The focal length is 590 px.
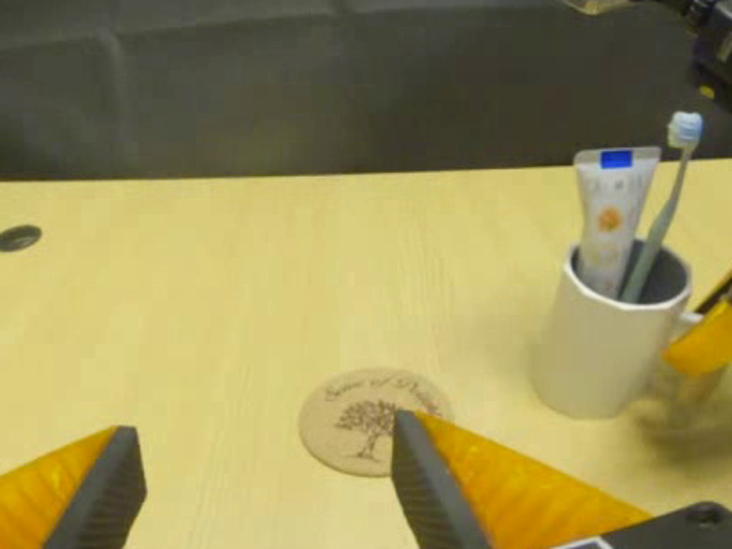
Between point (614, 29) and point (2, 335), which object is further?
point (614, 29)

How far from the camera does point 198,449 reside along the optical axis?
36.2 centimetres

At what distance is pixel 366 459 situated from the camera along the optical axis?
356 millimetres

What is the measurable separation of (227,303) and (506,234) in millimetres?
294

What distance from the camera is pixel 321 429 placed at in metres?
0.380

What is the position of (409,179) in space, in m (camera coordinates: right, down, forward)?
(0.056, -0.134, 0.714)

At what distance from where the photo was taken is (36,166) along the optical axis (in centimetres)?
75.2

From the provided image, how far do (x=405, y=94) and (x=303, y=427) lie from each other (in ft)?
1.690

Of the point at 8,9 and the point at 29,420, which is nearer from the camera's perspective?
the point at 29,420

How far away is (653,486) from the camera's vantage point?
32.1 centimetres

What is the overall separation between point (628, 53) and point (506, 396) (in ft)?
1.866

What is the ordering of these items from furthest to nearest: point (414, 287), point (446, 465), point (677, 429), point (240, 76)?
1. point (240, 76)
2. point (414, 287)
3. point (677, 429)
4. point (446, 465)

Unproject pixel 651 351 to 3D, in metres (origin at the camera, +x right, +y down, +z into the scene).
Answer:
(0.188, 0.064, 0.343)

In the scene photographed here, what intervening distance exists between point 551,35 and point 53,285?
2.267ft

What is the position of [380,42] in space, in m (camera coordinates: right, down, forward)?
(0.027, -0.331, 0.678)

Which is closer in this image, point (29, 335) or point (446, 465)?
point (446, 465)

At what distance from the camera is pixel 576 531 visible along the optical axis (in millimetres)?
97

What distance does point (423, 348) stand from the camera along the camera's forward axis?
1.480 feet

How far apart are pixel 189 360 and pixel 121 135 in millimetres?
467

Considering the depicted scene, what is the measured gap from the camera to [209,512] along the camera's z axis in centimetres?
31.9

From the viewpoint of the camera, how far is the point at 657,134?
0.732 metres

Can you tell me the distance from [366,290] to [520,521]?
0.415 meters

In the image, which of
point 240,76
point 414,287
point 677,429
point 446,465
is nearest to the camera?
point 446,465
